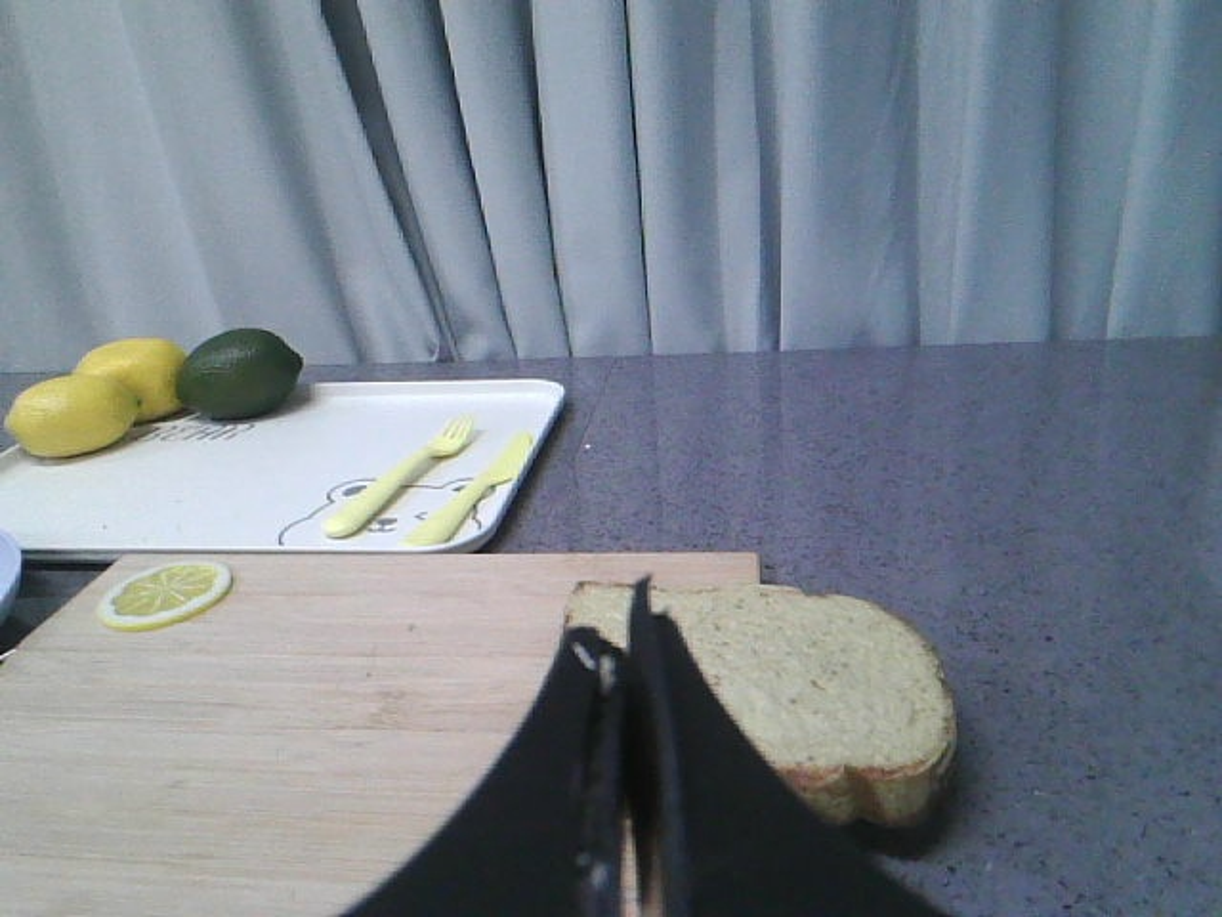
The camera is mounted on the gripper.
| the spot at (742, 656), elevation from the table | 0.033 m. |
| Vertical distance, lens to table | 0.242 m. |
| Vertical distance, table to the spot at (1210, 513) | 0.000 m. |
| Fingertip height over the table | 0.168 m. |
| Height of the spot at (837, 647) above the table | 0.034 m. |
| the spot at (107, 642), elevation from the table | 0.016 m. |
